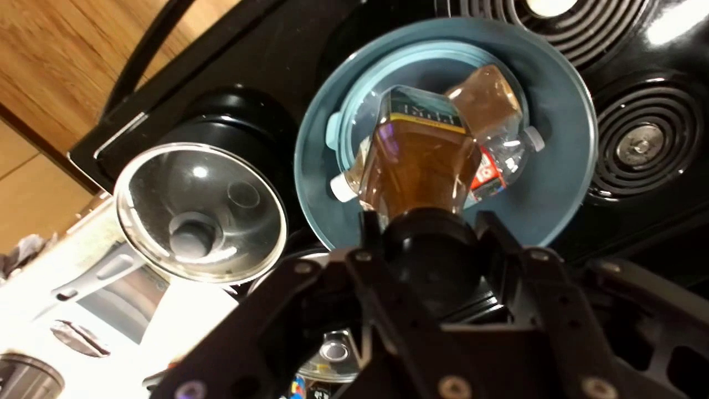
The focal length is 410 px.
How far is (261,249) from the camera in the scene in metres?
0.491

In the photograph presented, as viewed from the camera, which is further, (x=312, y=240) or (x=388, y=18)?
(x=312, y=240)

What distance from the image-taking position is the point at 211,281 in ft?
1.667

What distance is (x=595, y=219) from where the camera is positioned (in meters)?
0.583

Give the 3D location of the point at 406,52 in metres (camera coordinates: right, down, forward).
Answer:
(0.049, -0.148, 0.409)

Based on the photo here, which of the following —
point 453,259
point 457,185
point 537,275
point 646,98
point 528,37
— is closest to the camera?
point 537,275

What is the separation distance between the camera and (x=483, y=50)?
0.409m

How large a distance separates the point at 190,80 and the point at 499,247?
1.454ft

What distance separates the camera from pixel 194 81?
478 mm

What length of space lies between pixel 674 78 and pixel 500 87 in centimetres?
25.0

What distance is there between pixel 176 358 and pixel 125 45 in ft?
3.629

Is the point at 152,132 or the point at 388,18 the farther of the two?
the point at 152,132

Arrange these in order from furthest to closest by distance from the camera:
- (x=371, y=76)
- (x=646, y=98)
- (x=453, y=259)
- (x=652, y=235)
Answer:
1. (x=652, y=235)
2. (x=646, y=98)
3. (x=371, y=76)
4. (x=453, y=259)

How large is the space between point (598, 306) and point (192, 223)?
0.398 metres

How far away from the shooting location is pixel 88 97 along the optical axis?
1407 millimetres

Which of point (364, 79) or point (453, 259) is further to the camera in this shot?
point (364, 79)

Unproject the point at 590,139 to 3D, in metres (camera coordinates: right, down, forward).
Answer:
(0.223, -0.059, 0.390)

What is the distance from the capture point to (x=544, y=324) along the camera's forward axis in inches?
3.57

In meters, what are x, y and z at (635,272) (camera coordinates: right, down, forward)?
(0.081, 0.021, 0.118)

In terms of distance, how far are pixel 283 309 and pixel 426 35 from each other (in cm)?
33.5

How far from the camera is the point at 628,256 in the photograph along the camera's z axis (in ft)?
1.985

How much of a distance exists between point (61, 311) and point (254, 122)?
38.7 cm

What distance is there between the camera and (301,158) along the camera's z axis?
1.303 ft
